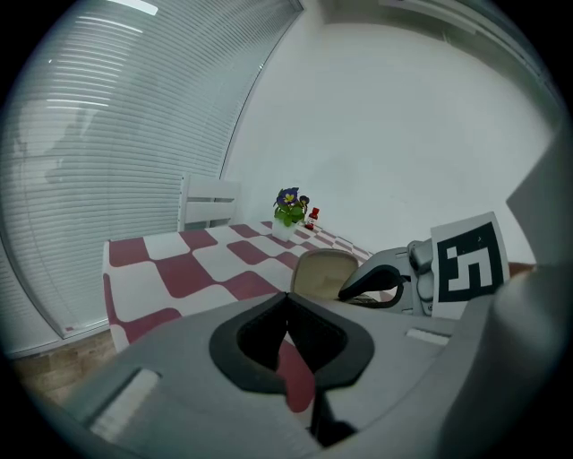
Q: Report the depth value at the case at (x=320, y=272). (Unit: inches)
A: 8 inches
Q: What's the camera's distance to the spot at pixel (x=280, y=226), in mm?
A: 373 millimetres
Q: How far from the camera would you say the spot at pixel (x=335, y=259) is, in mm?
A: 204 millimetres
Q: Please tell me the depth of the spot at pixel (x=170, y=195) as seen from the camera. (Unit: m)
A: 0.51 metres
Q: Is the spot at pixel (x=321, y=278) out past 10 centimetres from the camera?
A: yep
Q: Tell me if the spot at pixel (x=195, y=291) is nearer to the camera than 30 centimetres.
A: yep
